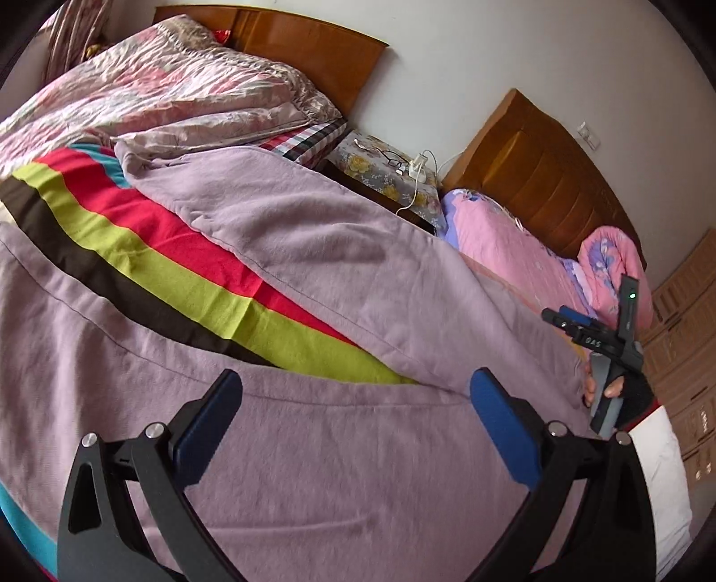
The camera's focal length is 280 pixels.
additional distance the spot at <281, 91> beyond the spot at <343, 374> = 63.8 cm
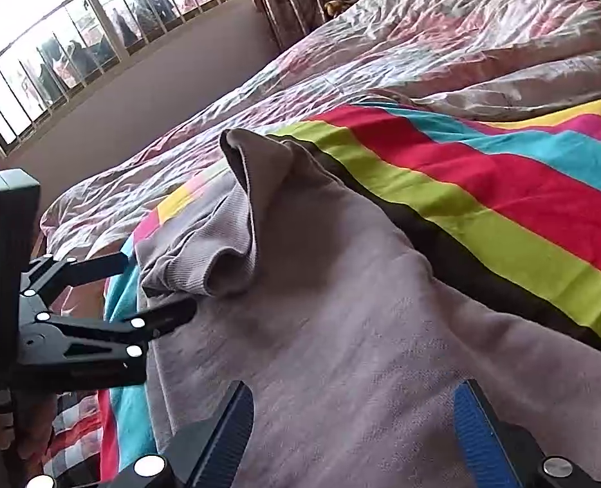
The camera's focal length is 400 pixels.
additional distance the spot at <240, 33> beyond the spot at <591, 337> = 175.2 cm
